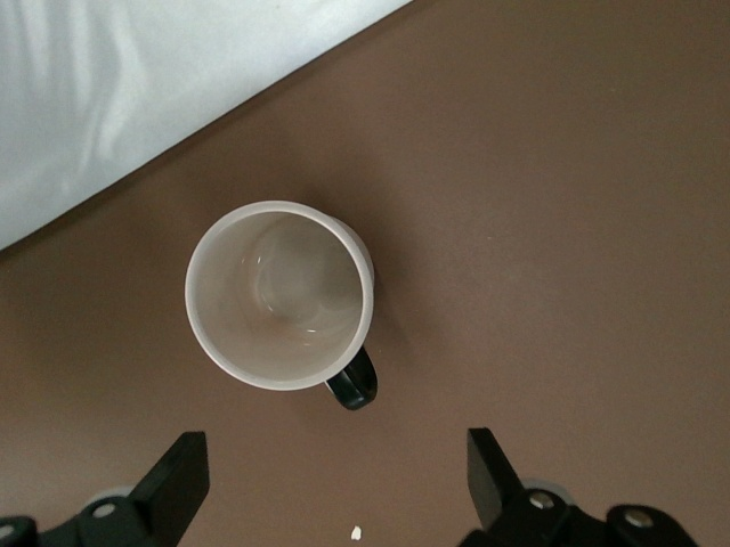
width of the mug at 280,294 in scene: 9.5 cm
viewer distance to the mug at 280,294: 30.3 cm
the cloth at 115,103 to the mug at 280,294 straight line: 17.0 cm
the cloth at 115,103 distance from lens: 29.6 cm
